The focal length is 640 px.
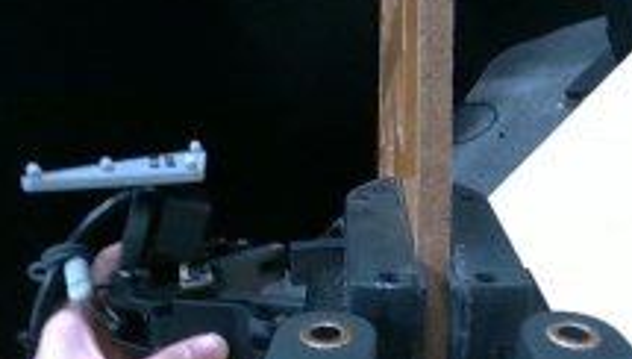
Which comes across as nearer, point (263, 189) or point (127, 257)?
point (127, 257)

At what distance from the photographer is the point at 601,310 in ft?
1.104

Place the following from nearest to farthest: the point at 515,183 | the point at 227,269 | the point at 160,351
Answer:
the point at 160,351
the point at 227,269
the point at 515,183

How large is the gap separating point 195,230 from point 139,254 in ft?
0.087

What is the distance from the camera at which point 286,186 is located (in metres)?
1.305

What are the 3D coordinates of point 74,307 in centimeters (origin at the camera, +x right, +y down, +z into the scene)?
(-10.9, 5.8, 29.6)

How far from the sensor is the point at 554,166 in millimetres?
457

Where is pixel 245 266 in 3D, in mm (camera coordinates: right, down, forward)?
(-37, 46, 339)

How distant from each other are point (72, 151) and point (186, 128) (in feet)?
0.657

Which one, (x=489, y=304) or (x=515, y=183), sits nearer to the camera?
(x=489, y=304)

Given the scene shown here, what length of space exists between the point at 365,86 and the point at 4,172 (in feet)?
2.314

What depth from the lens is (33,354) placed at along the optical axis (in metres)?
0.306

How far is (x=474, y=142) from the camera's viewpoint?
5.336 feet

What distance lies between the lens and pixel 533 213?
429 mm

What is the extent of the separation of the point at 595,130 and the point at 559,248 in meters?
0.122

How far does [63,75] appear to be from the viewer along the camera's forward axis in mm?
1071

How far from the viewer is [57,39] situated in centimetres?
105.8

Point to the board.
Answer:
(418,60)
